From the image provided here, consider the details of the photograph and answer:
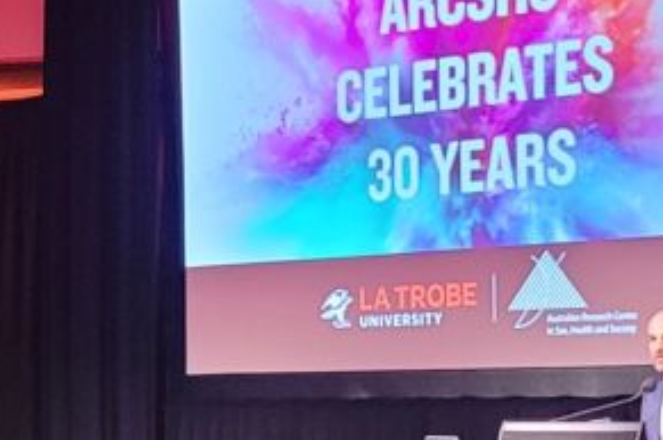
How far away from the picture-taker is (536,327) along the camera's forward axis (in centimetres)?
786

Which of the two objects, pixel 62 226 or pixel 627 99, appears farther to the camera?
pixel 62 226

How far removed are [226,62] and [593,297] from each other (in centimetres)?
232

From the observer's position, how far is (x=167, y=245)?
955 centimetres

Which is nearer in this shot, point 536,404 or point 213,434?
point 536,404

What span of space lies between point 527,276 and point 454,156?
0.60m

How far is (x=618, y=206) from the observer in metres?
7.61

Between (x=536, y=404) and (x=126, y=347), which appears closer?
(x=536, y=404)

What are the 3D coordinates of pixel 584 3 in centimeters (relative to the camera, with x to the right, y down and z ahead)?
(99, -85, 778)

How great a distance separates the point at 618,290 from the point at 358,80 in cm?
159

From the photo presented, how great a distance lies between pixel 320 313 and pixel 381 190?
2.11 ft

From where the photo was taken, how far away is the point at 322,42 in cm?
868

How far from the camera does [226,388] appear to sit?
9.05 meters

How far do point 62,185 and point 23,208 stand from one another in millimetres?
386

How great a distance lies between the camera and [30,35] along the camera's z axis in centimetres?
1046

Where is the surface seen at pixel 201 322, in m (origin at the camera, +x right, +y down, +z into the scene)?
(-0.60, 0.47, 9.18)

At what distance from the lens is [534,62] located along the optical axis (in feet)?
25.9

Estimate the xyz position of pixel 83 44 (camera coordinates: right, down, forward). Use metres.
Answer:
(-1.23, -0.87, 9.99)

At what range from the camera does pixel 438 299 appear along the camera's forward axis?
818 cm

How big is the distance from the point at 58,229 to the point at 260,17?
6.53 feet

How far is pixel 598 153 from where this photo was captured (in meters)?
7.68
